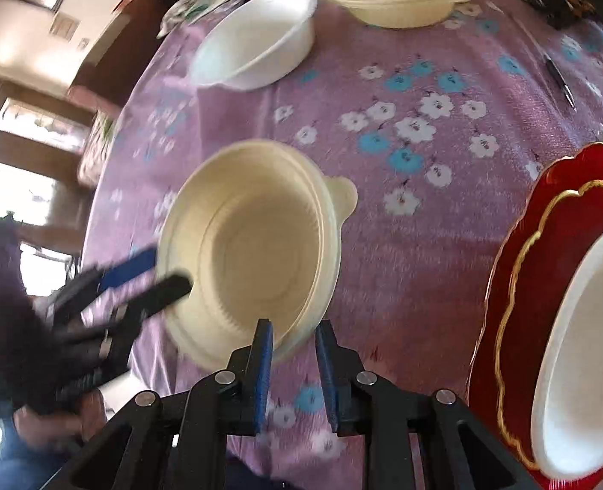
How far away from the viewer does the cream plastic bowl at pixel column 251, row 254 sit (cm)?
Estimated at 18.3 centimetres.

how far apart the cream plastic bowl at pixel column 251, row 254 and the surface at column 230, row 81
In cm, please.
Approximately 15.9 centimetres.

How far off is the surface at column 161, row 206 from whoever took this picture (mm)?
276 millimetres, roughly.

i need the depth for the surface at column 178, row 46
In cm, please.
Its depth is about 39.9 centimetres.

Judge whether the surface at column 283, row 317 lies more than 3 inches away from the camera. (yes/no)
yes

